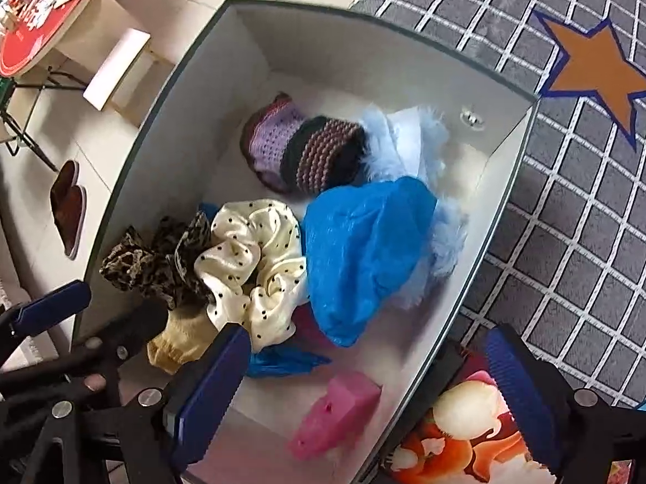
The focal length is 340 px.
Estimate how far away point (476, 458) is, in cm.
16.2
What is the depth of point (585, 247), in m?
0.229
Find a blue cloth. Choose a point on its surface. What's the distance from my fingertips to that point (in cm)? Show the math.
Where the fingertips would meet: pixel (370, 329), depth ≈ 12.9 cm
Blue cloth: pixel (368, 233), depth ≈ 15.7 cm
Forward = object depth - fingertip depth = 15.7 - 12.9 = 2.8 cm
Right of the fingertips ≈ -0.1 cm
Down from the fingertips ≈ -3.7 cm
Total distance = √(forward² + right² + down²) = √(2.8² + (-0.1)² + (-3.7)²) = 4.6 cm
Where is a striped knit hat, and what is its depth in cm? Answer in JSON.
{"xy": [294, 154], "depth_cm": 19.6}
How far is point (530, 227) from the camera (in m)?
0.237
